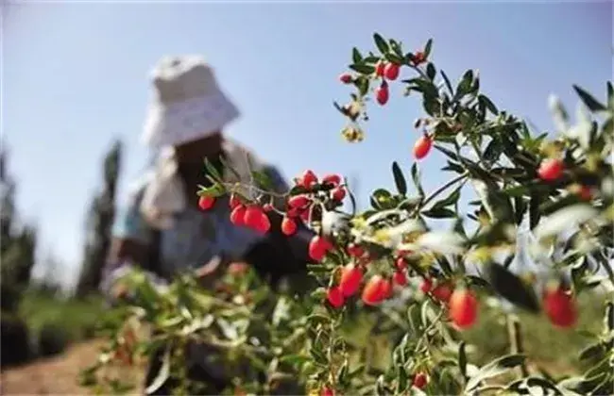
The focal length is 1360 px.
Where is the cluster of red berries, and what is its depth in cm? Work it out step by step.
Position in the image: (293, 207)
Opposite edges: (202, 209), (342, 200)
Apparent size = sqrt((342 - 202)^2 + (209 - 200)^2) = 140 px
Actual size ≈ 7.5 cm
Depth = focal length * actual size / apparent size = 1360 * 7.5 / 140 = 72.9 cm
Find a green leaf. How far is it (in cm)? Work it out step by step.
Position in the image: (494, 370)
Opposite edges: (465, 387), (522, 354)
Apparent size = sqrt((522 - 465)^2 + (387 - 354)^2) = 66 px
Actual size ≈ 3.6 cm
Depth = focal length * actual size / apparent size = 1360 * 3.6 / 66 = 74.2 cm
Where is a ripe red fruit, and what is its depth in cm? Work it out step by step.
Position in the image: (559, 307)
Opposite edges: (549, 288), (571, 325)
Apparent size = sqrt((571 - 549)^2 + (325 - 288)^2) = 43 px
Actual size ≈ 1.8 cm
Depth = focal length * actual size / apparent size = 1360 * 1.8 / 43 = 56.9 cm
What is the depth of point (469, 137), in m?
0.754
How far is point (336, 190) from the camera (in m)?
0.724
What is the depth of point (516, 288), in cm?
57.2
